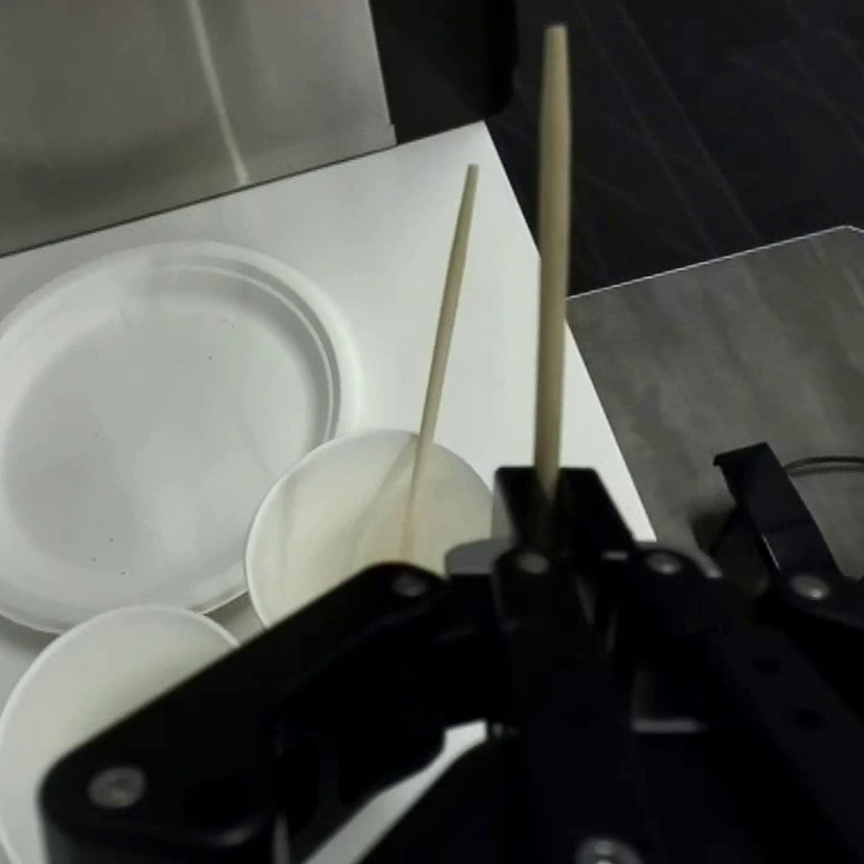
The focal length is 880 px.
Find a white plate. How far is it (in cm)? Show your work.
Position in the image: (155, 385)
Opposite edges: (15, 619), (248, 251)
Size in the image = sqrt((248 - 15)**2 + (619 - 251)**2) = 436 px
True size ~ 22.2 cm
Depth = focal length * true size / size in the image = 880 * 22.2 / 436 = 44.8 cm
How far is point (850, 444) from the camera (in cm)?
131.9
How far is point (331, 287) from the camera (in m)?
0.490
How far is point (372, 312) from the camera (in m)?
0.477
